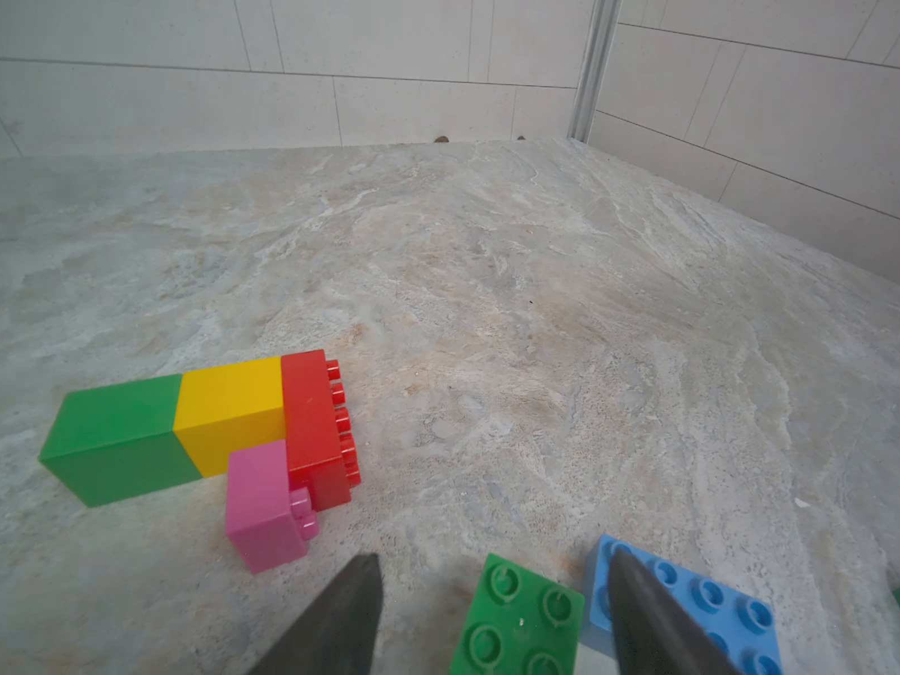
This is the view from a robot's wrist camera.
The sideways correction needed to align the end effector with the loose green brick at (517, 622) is 0.6cm to the right.
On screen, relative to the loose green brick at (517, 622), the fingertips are higher.
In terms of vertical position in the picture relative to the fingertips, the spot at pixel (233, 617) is further down.
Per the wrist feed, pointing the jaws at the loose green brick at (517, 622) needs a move down.
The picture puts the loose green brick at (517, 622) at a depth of 10.8cm.
